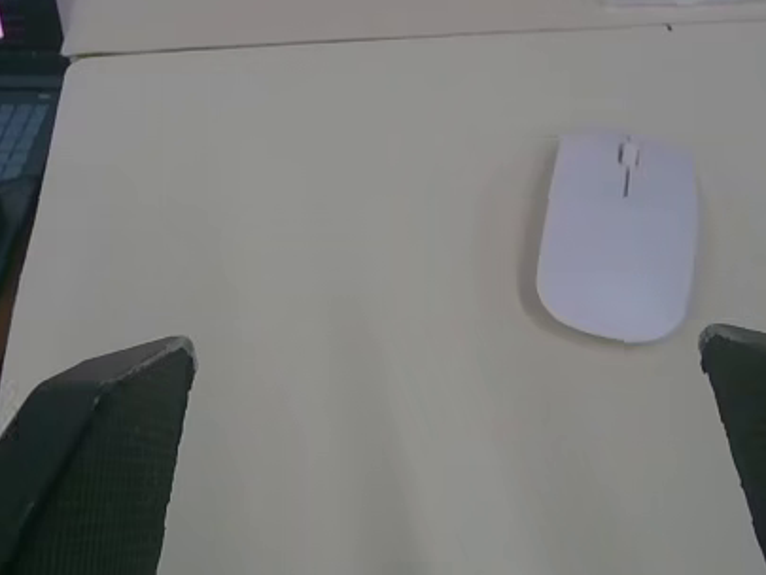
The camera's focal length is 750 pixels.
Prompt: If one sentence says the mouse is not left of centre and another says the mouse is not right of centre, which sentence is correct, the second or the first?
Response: the first

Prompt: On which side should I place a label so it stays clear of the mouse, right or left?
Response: left

